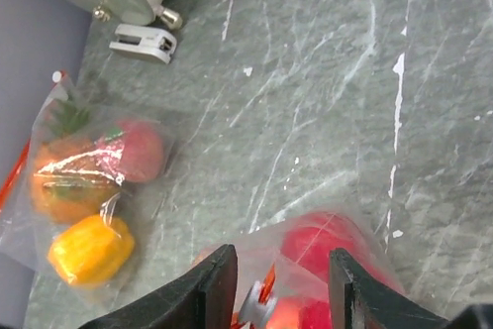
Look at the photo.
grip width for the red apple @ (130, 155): 0.069 m.
